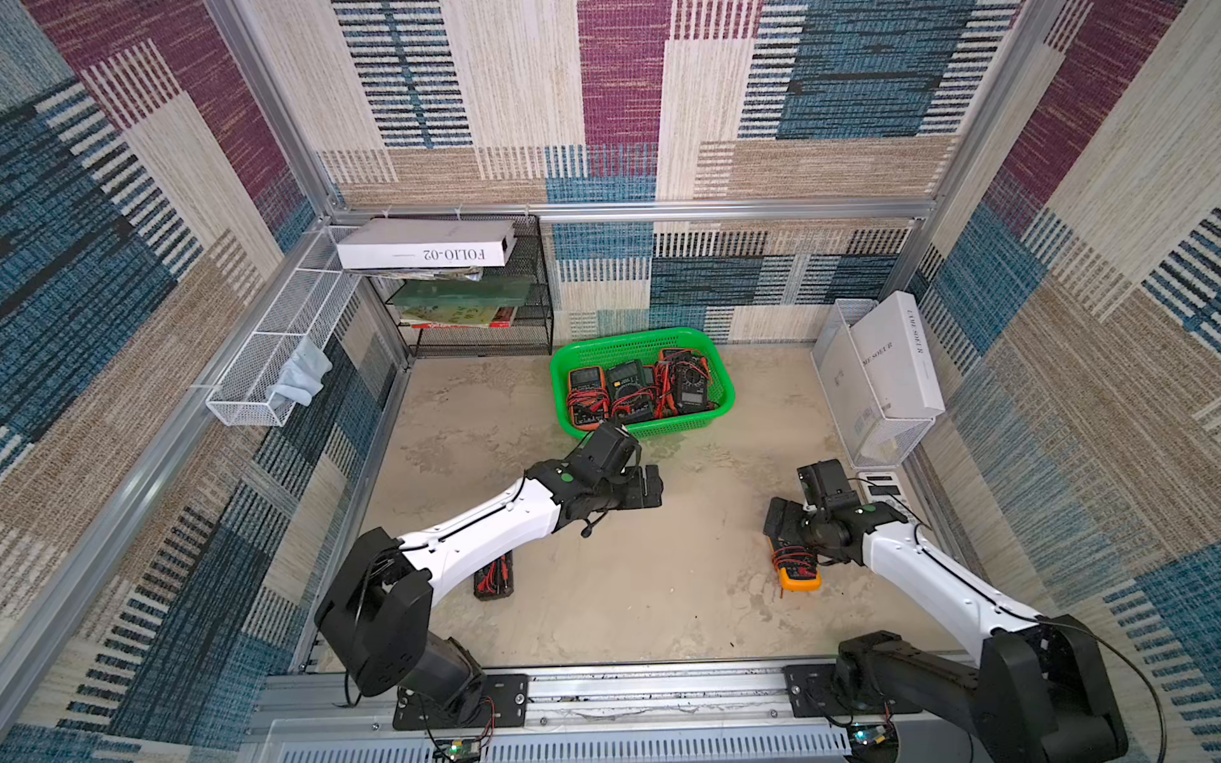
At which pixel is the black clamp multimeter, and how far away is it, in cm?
(690, 372), 99.7 cm
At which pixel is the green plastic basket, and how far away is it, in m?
(642, 345), 1.144 m
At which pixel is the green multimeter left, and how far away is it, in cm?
(631, 403), 99.9 cm
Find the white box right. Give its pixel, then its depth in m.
(891, 345), 0.952 m
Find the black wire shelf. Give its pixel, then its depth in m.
(506, 309), 1.066 m
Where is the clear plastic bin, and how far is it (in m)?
(870, 440), 0.944 m
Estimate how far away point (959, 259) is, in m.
0.93
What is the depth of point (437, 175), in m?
0.91
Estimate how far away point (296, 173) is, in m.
0.87
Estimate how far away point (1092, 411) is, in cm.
67.1
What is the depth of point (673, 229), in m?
1.02
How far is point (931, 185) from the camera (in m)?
0.95
